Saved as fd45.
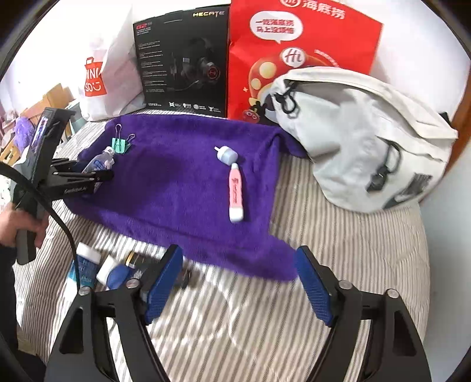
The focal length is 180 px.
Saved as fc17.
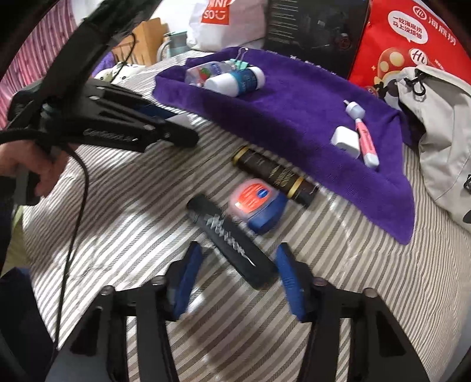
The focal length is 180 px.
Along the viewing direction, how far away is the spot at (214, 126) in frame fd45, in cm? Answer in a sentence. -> Its depth is about 28.1 centimetres.
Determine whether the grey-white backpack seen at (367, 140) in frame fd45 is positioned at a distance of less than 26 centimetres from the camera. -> Yep
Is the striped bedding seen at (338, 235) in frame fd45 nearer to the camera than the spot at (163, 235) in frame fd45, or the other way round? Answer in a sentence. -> The spot at (163, 235) in frame fd45 is the nearer one.
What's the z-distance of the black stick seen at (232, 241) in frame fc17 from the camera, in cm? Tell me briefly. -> About 11.4 centimetres from the camera.
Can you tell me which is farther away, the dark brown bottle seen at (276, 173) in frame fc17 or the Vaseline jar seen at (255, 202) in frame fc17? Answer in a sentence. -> The dark brown bottle is more distant.
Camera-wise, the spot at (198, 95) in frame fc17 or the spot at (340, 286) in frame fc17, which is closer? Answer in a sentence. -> It looks like the spot at (340, 286) in frame fc17 is nearer.
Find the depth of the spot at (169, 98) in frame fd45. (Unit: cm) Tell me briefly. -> 33.0 centimetres, roughly.
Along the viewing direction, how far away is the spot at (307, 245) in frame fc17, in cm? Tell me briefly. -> Somewhere near 12.5 centimetres.
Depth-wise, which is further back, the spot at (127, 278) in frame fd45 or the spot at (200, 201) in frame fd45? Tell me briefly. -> Farther: the spot at (200, 201) in frame fd45
